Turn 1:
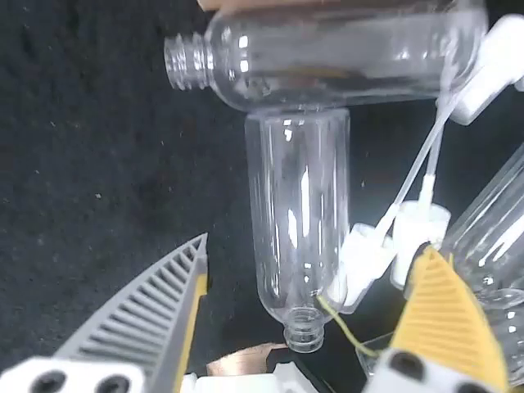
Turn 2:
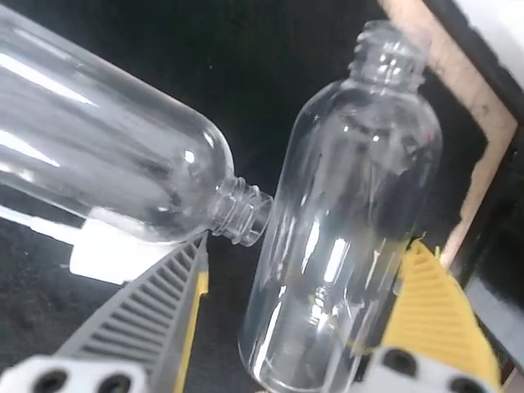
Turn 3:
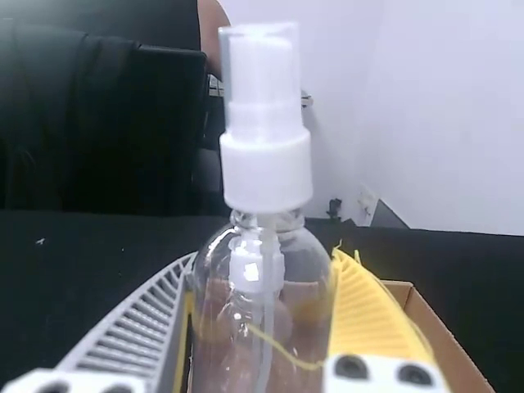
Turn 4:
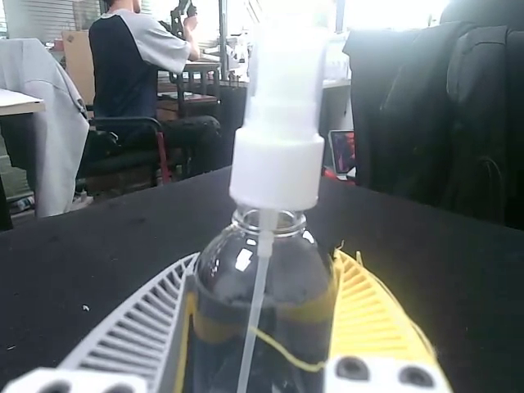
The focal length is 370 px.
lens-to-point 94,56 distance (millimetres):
1470
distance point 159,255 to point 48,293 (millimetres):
79
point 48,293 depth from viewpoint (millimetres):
250
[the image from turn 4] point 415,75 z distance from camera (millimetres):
463
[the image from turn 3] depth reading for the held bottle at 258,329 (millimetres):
98
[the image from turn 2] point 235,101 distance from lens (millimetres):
137
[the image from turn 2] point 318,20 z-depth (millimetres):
130
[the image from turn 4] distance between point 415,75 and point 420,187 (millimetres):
145
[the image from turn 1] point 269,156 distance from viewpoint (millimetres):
143
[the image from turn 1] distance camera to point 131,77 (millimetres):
167
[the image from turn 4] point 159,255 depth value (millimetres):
294
